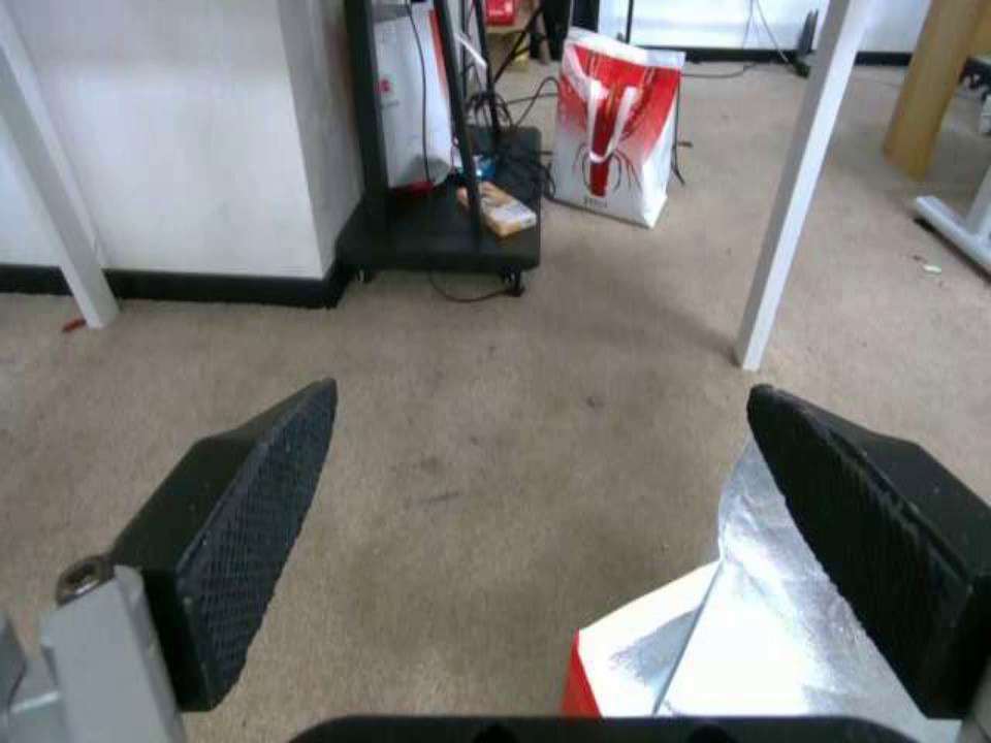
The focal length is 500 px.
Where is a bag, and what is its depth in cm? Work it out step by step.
Location: (614, 140)
Edges: (557, 120), (673, 135)
Span in the image = √((673 − 557)² + (135 − 120)²) = 117 px
True span ≈ 28.4 cm
Distance = focal length × true span / span in the image = 500 × 28.4 / 117 = 121.4 cm
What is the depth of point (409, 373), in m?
0.88
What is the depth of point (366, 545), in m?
0.64
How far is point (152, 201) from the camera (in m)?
0.92
